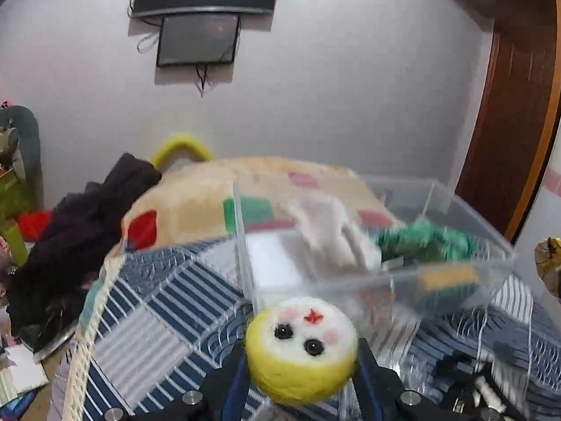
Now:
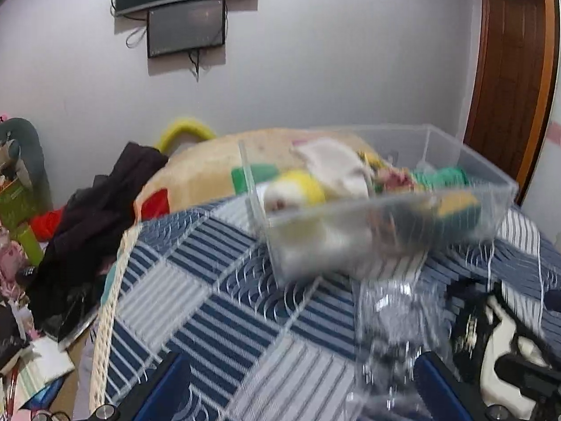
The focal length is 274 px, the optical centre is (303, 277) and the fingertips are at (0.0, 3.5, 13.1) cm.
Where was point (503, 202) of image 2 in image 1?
[501, 273]
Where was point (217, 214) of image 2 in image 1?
[204, 258]
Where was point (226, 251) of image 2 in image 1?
[210, 304]
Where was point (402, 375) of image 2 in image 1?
out of view
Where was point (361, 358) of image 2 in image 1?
out of view
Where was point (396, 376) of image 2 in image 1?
out of view
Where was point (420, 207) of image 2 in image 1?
[415, 282]
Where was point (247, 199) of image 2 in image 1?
[236, 245]
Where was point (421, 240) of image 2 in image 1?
[414, 312]
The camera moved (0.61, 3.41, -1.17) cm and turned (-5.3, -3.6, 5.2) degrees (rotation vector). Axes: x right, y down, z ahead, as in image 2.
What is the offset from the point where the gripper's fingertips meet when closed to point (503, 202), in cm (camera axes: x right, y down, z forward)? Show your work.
Same point in image 1: (501, 273)
Lens distortion: too large to triangulate
Depth ≈ 21.8 cm
Right of the camera ≈ 20.5 cm
Down from the camera ≈ -7.6 cm
Offset = (right, down, depth) − fingertips = (20.5, -7.6, 21.8) − (0.0, 3.5, 13.1) = (20.5, -11.1, 8.7) cm
Between the fingers? no
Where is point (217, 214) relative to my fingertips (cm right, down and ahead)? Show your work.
Same point in image 1: (204, 258)
Lens distortion: too large to triangulate
Depth ≈ 28.9 cm
Right of the camera ≈ -9.5 cm
Down from the camera ≈ -7.0 cm
Offset = (right, down, depth) − fingertips = (-9.5, -7.0, 28.9) − (0.0, 3.5, 13.1) = (-9.5, -10.5, 15.8) cm
Between the fingers? no
